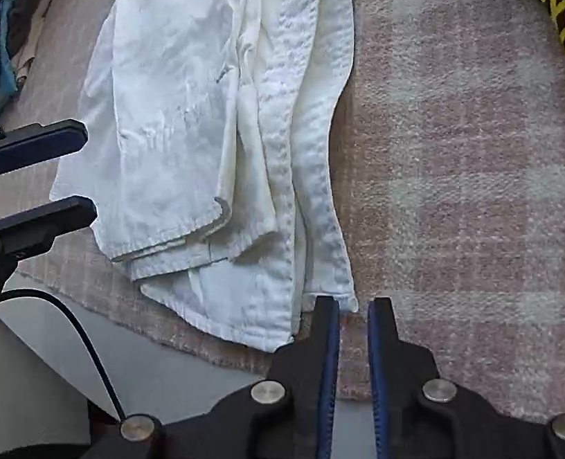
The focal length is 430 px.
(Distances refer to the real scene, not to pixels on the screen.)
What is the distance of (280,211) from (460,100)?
0.243 feet

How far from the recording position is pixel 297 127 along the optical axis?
15.7 centimetres

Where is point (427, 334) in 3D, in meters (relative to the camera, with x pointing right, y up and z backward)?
(0.042, -0.032, -0.119)

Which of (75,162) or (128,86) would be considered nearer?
(128,86)

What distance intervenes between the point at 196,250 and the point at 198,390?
0.066m

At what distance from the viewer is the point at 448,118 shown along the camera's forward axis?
0.123m

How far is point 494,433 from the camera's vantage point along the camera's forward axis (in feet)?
0.209

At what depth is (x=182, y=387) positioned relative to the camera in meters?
0.195

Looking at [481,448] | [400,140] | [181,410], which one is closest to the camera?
[481,448]

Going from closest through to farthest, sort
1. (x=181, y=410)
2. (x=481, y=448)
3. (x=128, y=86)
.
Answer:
(x=481, y=448) → (x=181, y=410) → (x=128, y=86)

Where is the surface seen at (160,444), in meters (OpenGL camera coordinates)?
(-0.025, -0.042, -0.074)

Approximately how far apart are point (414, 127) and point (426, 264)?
0.045m

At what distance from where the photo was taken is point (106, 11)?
369mm

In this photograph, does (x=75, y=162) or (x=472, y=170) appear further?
(x=75, y=162)

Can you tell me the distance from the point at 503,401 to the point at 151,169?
188 millimetres

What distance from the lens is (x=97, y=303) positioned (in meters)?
0.265

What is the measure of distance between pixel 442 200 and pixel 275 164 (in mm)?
65

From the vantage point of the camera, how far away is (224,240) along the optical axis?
17.1cm

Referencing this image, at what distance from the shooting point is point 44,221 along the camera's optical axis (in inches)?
6.41

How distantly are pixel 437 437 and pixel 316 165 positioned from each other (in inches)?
4.01

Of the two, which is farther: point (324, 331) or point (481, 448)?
point (324, 331)

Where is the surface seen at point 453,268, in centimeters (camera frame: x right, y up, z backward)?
(4.9, -1.2, -11.6)

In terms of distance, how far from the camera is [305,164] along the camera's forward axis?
0.152 meters
